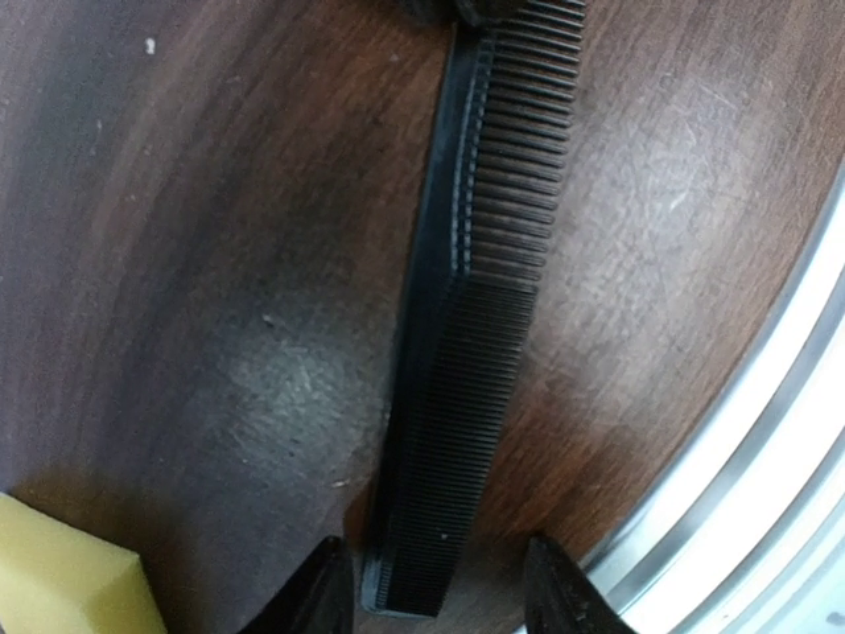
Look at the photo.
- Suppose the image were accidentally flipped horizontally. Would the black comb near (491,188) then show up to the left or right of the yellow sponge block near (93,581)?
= left
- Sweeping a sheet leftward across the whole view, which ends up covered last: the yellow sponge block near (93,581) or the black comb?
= the yellow sponge block
